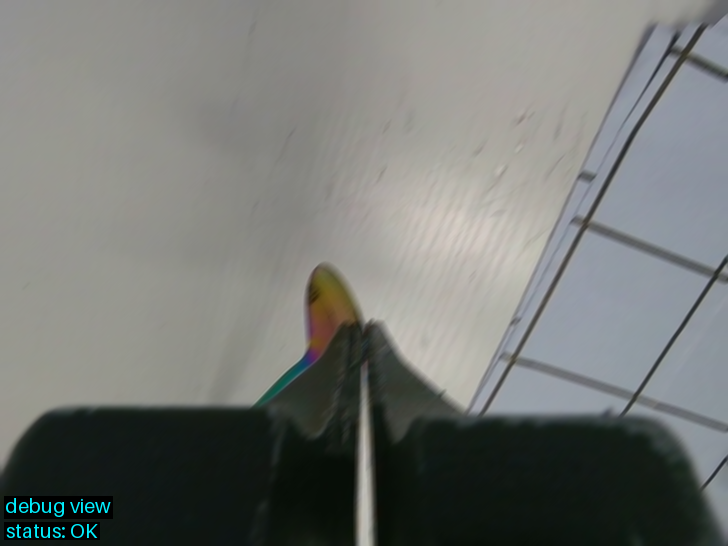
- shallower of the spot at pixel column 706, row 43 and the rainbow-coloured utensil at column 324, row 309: rainbow-coloured utensil at column 324, row 309
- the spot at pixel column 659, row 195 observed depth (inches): 9
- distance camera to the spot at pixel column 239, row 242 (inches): 9
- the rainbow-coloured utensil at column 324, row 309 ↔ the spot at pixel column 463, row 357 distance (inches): 5
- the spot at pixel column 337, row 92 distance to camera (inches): 8
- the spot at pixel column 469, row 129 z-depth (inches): 8
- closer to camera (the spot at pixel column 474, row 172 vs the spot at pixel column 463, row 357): spot at pixel column 474, row 172
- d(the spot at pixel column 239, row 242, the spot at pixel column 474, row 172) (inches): 5
